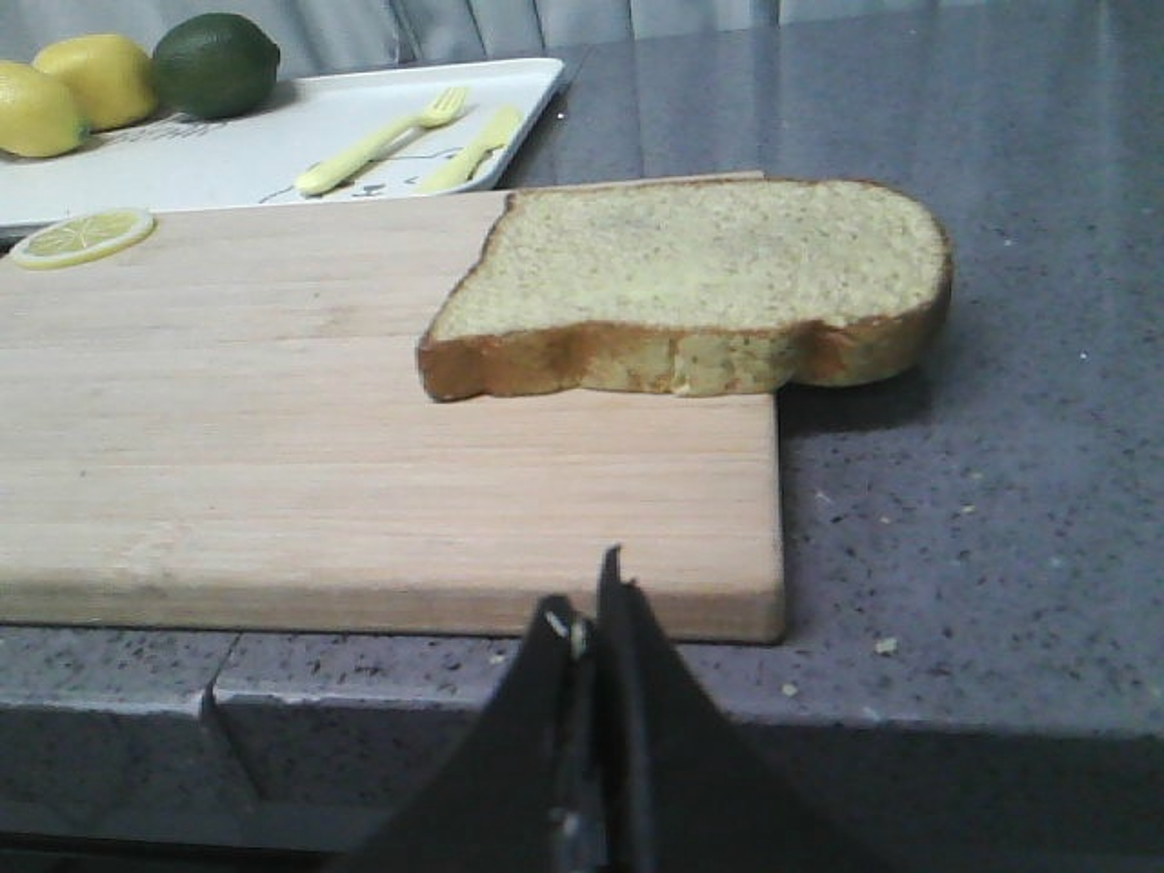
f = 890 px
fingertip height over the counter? 54 millimeters
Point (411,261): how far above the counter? 16 millimeters
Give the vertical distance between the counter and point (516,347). 30 millimeters
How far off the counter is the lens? 144 millimeters
